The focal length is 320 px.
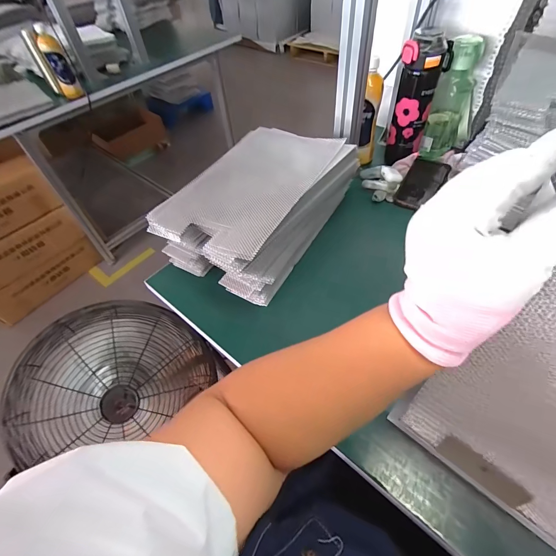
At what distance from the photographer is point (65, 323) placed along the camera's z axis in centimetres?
72.0

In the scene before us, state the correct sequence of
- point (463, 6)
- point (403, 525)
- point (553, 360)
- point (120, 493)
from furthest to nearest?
point (463, 6)
point (403, 525)
point (553, 360)
point (120, 493)

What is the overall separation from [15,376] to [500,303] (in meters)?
0.841

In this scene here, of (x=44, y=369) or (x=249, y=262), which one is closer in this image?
(x=249, y=262)

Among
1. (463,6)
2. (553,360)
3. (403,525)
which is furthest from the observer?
(463,6)

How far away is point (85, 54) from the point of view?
1321 mm

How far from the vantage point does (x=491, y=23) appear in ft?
2.004

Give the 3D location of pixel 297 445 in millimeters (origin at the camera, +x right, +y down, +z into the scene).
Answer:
(16, 142, 268)

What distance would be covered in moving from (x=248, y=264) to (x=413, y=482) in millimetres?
342

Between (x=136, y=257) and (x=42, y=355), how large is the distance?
1103mm

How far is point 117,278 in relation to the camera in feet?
5.388

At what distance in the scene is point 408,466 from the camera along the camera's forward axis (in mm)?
383

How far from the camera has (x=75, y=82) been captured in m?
1.250

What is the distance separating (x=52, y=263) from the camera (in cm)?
145.6

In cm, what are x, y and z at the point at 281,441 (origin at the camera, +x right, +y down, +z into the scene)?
(0.3, 13.6, 26.5)

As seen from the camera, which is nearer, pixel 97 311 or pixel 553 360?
pixel 553 360

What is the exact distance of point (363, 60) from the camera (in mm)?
544

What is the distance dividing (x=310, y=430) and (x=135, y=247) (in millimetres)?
1696

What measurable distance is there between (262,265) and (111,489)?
36.1cm

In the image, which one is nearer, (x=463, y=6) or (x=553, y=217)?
(x=553, y=217)

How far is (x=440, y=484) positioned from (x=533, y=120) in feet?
1.618

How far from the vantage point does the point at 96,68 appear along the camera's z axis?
138.0cm

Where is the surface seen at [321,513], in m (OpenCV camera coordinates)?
(0.060, 0.327, 0.441)
